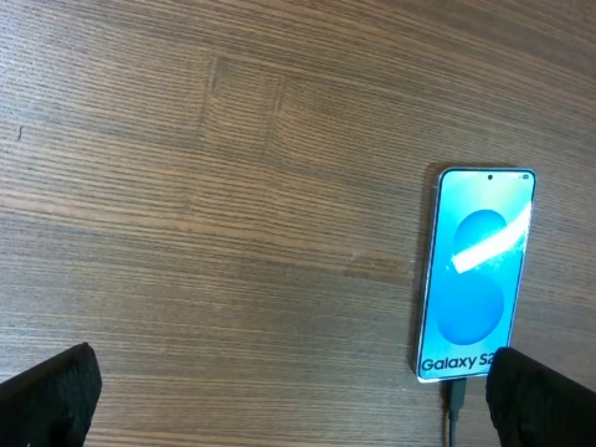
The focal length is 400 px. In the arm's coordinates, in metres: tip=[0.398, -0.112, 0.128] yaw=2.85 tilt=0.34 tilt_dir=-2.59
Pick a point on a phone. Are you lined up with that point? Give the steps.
Phone: pixel (486, 194)
Going straight down, the gripper lands at: (241, 234)
Gap right in the image ≈ 0.151 m
Gap up in the image ≈ 0.021 m
Image right, in the arm's axes = (cos(yaw), sin(yaw)) = (cos(2.85), sin(2.85)) = (-0.958, 0.287)
Image up, in the arm's axes = (-sin(yaw), cos(yaw)) = (-0.287, -0.958)
Move = gap right × image right + gap up × image up = 0.151 × (-0.958, 0.287) + 0.021 × (-0.287, -0.958) = (-0.151, 0.023) m
Goal = tip + move = (0.398, -0.112) + (-0.151, 0.023) = (0.247, -0.089) m
Distance to move = √((-0.151)² + 0.023²) = 0.153 m
Lined up (within 0.02 m)? 0.153 ≥ 0.02, so no
